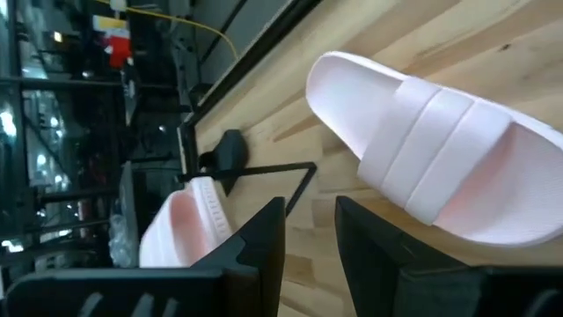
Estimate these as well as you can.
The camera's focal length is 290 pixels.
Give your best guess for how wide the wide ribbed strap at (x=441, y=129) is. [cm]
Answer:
I'd say 7 centimeters.
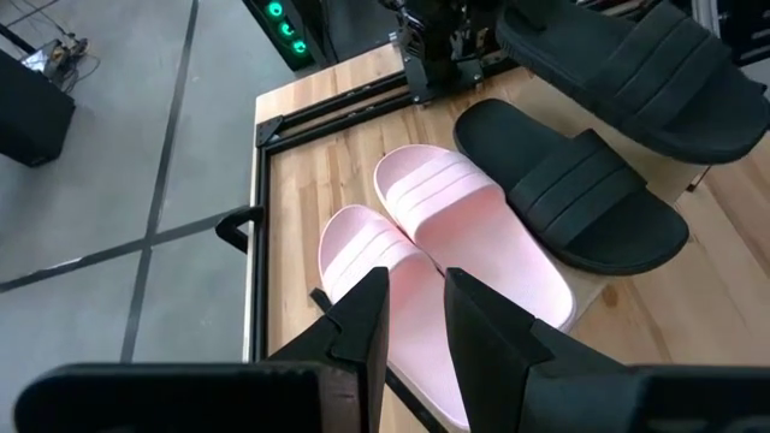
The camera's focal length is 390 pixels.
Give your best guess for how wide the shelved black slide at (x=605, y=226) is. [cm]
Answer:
I'd say 9 centimeters.
